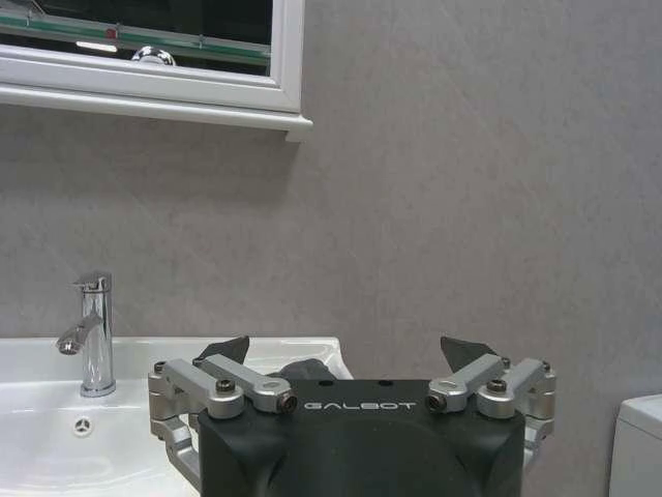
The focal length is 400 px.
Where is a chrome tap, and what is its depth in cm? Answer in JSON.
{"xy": [86, 331], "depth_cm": 55.7}
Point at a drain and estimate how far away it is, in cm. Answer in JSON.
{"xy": [84, 425], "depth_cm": 57.6}
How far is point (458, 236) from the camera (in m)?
0.802
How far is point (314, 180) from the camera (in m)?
0.739
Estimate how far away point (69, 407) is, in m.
0.586
